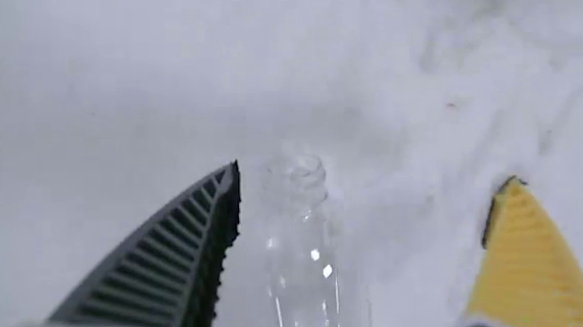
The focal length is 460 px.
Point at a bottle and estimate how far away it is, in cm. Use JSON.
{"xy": [315, 297], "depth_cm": 18.2}
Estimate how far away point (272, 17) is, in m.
0.147
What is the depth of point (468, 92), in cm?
15.2
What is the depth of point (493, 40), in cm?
14.6
